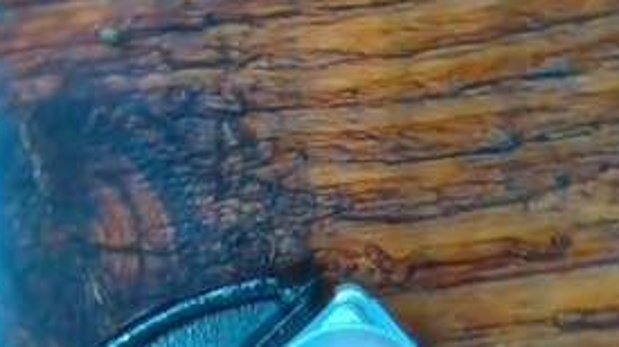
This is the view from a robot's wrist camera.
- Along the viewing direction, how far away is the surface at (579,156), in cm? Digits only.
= 35.8
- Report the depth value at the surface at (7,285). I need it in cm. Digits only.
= 36.8
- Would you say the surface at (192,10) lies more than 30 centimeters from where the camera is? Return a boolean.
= true
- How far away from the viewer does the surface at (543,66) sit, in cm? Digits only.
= 35.8
